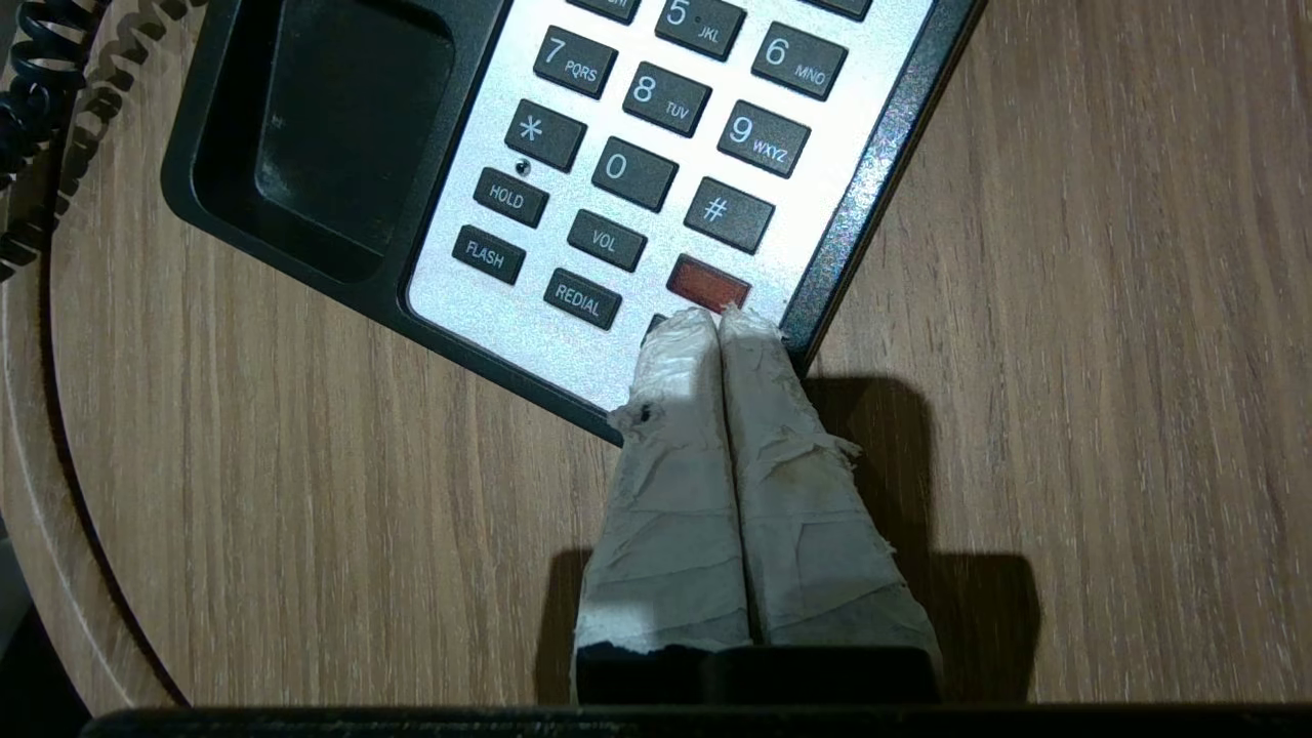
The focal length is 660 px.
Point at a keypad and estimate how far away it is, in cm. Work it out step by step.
Position in the image: (667, 98)
Edges: (631, 84), (701, 113)
Size in the image = sqrt((701 - 631)**2 + (113 - 84)**2) = 76 px
Physical size ~ 1.5 cm
Distance from the camera = focal length * physical size / size in the image = 660 * 1.5 / 76 = 13.0 cm
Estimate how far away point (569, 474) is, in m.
0.152
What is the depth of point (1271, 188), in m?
0.129
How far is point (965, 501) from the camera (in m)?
0.146
